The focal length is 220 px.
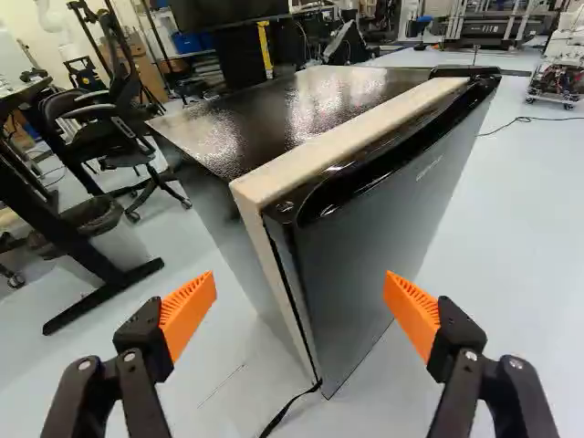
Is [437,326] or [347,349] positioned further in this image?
[347,349]

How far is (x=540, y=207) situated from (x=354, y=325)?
1.504 metres

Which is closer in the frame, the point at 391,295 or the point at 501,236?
the point at 391,295

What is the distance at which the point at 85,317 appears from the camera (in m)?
1.009

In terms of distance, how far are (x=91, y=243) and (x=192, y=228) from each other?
19.85 inches

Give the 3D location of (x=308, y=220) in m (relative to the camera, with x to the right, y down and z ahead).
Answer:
(0.006, -0.007, 0.172)

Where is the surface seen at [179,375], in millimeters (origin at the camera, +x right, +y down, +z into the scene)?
(-452, 539, 793)

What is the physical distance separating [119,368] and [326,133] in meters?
0.262

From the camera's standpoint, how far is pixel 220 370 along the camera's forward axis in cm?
79.1

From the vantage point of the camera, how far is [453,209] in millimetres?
1248

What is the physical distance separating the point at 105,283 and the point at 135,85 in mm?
1033

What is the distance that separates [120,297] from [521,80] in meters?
4.833

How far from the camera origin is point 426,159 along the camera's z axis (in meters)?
0.272

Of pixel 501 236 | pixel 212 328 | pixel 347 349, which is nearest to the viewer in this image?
pixel 347 349

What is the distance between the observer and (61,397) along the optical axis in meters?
0.083

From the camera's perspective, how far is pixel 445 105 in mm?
298

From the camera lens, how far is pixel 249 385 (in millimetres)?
748

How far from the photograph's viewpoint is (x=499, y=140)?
1774 mm

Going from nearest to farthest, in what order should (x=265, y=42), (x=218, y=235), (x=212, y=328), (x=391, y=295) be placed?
1. (x=391, y=295)
2. (x=218, y=235)
3. (x=212, y=328)
4. (x=265, y=42)

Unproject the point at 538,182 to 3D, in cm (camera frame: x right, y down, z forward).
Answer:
(152.6, -30.7, 135.9)

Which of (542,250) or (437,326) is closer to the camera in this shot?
(437,326)

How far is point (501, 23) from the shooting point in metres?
3.917

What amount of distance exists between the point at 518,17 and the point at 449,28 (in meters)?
1.220
